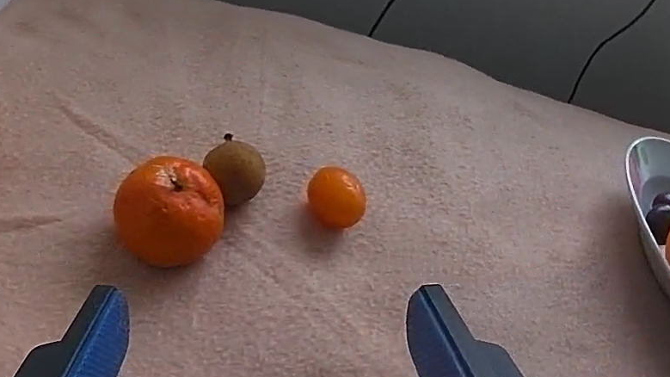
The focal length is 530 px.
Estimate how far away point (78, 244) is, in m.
0.192
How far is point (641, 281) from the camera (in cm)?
24.4
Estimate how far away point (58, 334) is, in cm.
16.4
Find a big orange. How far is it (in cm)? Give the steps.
Pixel: (166, 211)
Edge pixels: (130, 173), (207, 251)
Apparent size = sqrt((207 - 130)^2 + (251 - 173)^2) = 110 px
True size ≈ 3.9 cm
Distance from the camera = focal length * true size / apparent size = 530 * 3.9 / 110 = 18.8 cm
